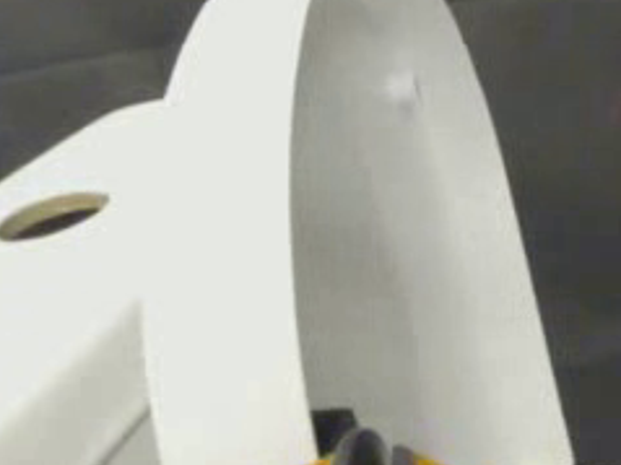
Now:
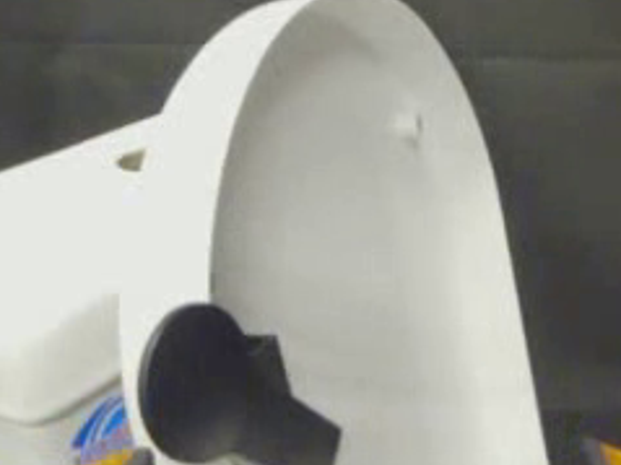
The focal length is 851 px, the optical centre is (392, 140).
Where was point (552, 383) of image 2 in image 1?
[559, 344]
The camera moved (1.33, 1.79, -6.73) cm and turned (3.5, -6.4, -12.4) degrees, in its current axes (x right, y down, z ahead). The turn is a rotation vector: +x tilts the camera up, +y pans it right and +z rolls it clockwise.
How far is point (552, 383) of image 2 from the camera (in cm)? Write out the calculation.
In image 1: (559, 344)
Lens distortion: too large to triangulate
Estimated depth ≈ 76.7 cm
